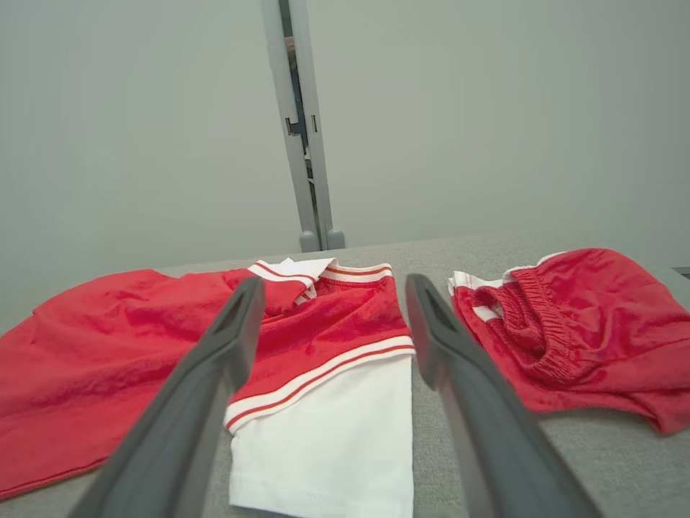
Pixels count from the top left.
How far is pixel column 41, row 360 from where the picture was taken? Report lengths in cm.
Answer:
31.1 cm from the camera.
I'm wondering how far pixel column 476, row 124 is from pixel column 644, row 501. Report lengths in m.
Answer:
Estimated: 0.703 m.
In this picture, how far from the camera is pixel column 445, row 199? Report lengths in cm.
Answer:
About 83.4 cm from the camera.
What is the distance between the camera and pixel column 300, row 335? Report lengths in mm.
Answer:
Pixel column 300, row 335 sits about 305 mm away.
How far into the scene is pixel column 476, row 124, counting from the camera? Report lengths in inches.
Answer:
That's 29.8 in.
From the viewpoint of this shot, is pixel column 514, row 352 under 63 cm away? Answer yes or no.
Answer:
Yes
